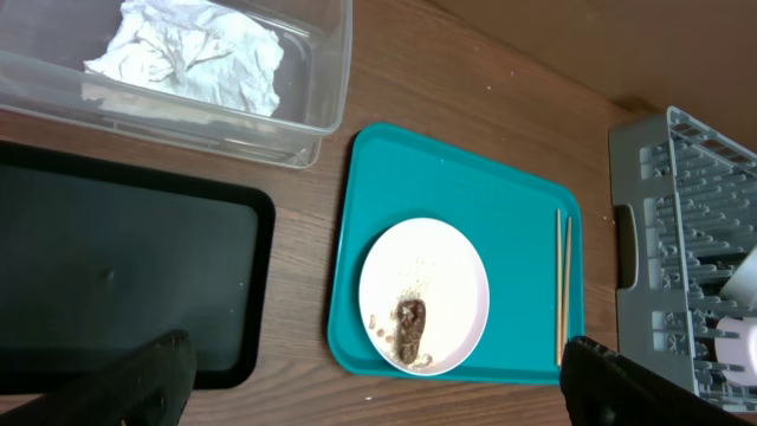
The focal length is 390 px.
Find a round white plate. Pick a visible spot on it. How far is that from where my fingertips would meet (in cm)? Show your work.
Where the fingertips would meet: at (376, 350), depth ≈ 9.5 cm
Round white plate: at (424, 264), depth ≈ 48.2 cm
Ahead = object depth − fingertip depth = 48.2 − 9.5 = 38.7 cm
Right of the fingertips ≈ 5.6 cm
Down from the fingertips ≈ 2.9 cm
Straight-line distance = √(ahead² + right² + down²) = √(38.7² + 5.6² + 2.9²) = 39.2 cm
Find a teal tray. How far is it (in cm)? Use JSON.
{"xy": [416, 178], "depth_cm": 51.3}
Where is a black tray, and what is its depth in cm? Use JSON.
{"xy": [135, 244], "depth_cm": 35.6}
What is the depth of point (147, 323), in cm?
34.8
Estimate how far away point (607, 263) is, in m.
0.663
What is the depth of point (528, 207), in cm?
59.8
